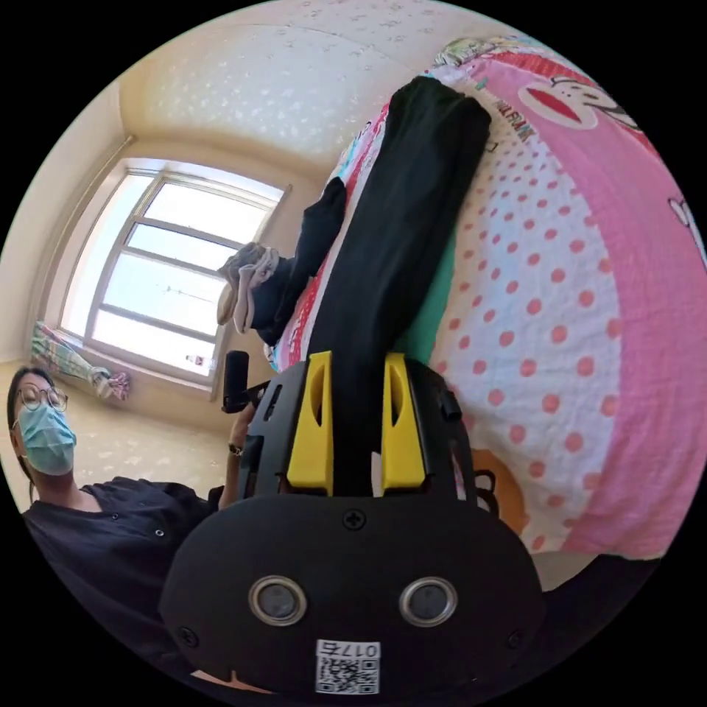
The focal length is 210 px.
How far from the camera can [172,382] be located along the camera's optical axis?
1.057m

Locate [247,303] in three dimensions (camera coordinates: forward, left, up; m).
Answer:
(0.527, 0.296, 0.163)

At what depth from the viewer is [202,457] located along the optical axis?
35.70 inches

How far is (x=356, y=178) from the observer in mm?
427

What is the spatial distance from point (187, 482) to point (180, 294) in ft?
4.013

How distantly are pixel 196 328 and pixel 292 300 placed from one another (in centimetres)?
115.4

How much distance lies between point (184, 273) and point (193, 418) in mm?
1035

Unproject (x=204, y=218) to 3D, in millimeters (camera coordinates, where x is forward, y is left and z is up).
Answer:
(1113, 1141, 1098)

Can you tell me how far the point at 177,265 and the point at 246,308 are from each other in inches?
48.54

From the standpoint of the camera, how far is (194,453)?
89.9cm

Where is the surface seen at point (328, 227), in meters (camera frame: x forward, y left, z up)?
(0.417, 0.057, 0.307)

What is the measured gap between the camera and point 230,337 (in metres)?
1.271

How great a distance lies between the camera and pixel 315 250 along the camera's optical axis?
1.423ft

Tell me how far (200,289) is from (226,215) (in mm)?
627

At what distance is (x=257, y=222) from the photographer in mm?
1327

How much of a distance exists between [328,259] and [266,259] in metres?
0.276

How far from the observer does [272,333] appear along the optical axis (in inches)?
24.39

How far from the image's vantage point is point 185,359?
119.6 cm
